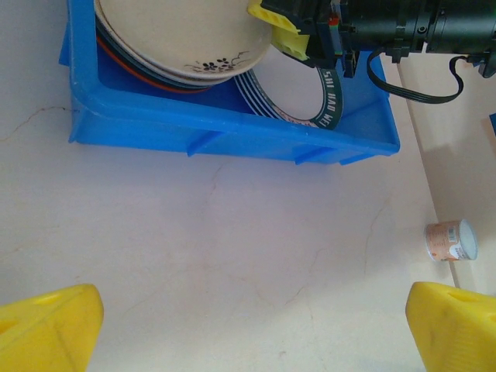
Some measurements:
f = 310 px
### What's the distance to the plastic bin at (232, 132) from the camera position?
Somewhere near 223 mm.

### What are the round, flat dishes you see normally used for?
Serving food

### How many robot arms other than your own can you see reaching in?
You can see one other robot arm.

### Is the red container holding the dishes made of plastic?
The container holding the dishes is blue, not red, and it does look like plastic.

### is the can at (447, 241) thinner than 150 mm across
Reply YES or NO.
YES

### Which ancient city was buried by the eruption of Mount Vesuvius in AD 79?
Pompeii

### i need the depth for the thing at (325, 93)
Its depth is about 421 mm.

